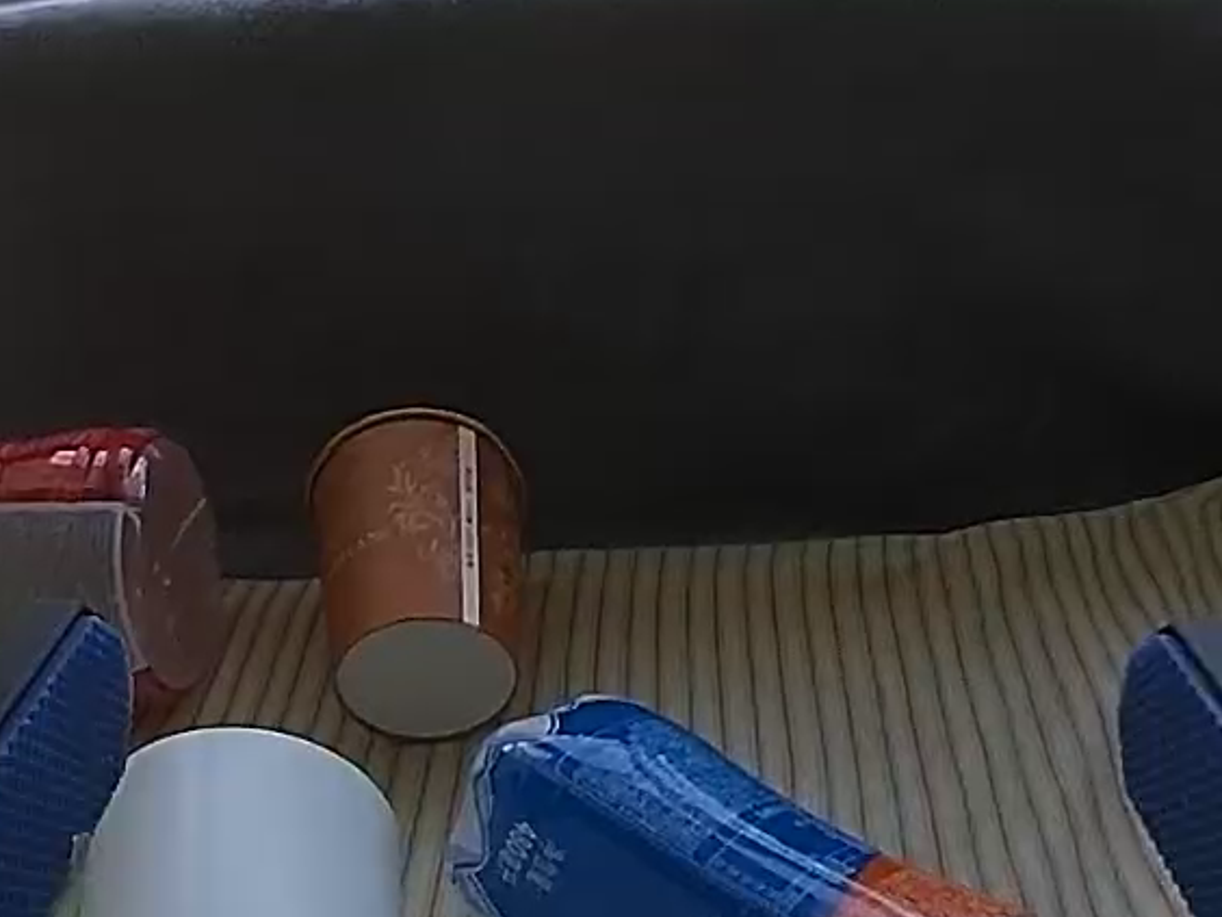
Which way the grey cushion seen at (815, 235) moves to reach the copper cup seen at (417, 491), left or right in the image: left.
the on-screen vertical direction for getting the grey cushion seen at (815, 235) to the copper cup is down
